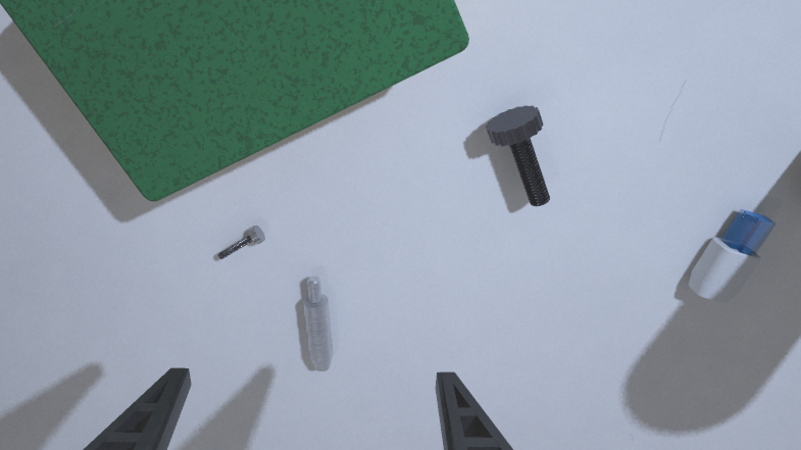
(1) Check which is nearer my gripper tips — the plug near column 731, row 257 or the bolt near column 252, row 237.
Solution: bolt
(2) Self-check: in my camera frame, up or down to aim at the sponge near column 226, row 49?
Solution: up
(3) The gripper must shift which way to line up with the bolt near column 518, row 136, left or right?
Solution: right
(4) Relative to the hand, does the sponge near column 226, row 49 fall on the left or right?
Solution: left
